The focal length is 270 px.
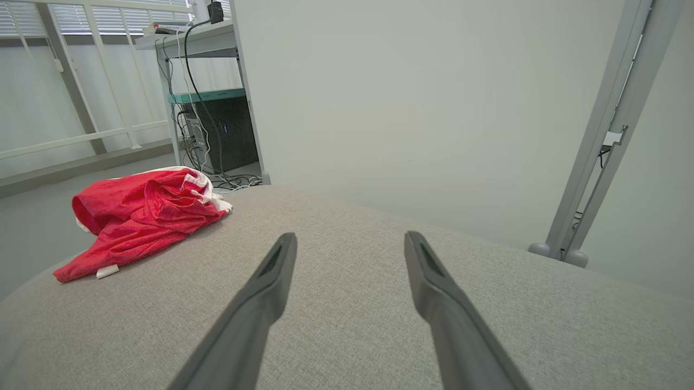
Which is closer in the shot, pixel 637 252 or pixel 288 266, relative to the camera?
pixel 288 266

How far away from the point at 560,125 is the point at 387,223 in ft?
1.259

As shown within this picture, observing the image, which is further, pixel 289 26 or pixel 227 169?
pixel 227 169

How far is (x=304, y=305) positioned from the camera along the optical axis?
0.275 m

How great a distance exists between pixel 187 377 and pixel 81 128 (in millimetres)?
2622

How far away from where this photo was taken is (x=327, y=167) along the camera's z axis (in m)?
0.884

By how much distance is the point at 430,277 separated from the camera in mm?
83

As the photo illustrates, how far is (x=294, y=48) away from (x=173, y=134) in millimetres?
1236

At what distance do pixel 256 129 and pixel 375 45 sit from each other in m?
0.571

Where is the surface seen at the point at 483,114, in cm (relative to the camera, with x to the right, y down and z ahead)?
(28.9, -21.6, 55.8)

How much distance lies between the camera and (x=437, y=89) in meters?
0.593

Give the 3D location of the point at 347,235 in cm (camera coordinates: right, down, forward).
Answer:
(0.1, 2.9, 39.5)

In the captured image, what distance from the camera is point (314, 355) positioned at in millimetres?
227

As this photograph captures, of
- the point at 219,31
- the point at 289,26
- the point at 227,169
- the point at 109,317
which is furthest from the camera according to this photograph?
the point at 227,169

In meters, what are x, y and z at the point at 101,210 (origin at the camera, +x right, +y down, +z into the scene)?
(-0.352, -0.009, 0.375)

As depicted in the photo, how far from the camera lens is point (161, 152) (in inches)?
85.03

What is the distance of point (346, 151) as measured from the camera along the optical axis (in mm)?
809

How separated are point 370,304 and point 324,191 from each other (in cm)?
69.6

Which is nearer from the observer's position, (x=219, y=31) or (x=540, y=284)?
(x=540, y=284)

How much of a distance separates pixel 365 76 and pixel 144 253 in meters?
0.612

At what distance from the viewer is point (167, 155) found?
2.141 meters

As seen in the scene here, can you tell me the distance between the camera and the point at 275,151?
1.006 m

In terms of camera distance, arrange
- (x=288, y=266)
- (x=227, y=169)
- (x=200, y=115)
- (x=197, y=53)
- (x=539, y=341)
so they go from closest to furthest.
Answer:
(x=288, y=266), (x=539, y=341), (x=197, y=53), (x=200, y=115), (x=227, y=169)
